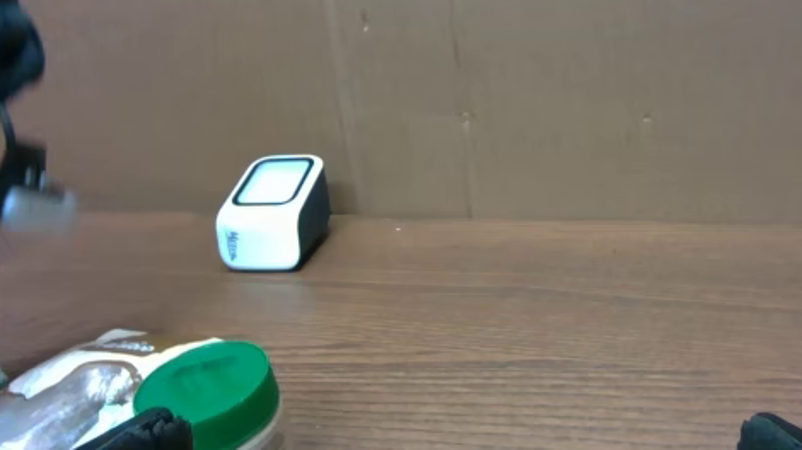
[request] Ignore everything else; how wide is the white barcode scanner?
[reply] 4.5 inches.
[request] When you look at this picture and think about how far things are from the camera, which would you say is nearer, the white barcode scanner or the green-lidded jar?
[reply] The green-lidded jar.
